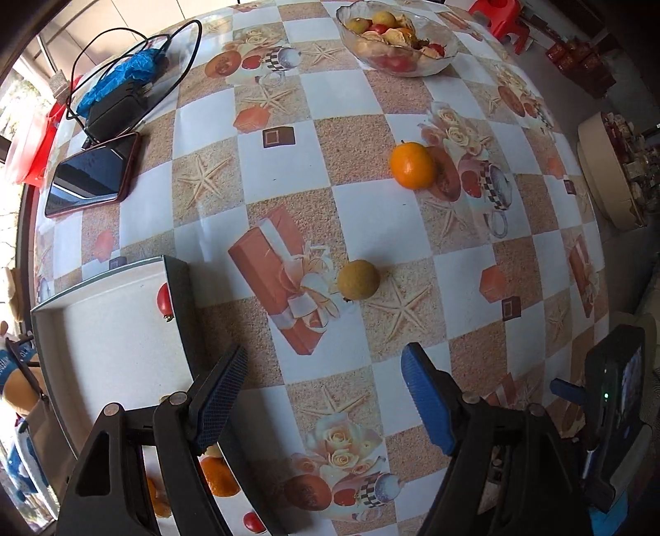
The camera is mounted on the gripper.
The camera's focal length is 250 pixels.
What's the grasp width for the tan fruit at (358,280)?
Probably around 1.1in.

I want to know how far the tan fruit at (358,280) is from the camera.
6.0in or so.

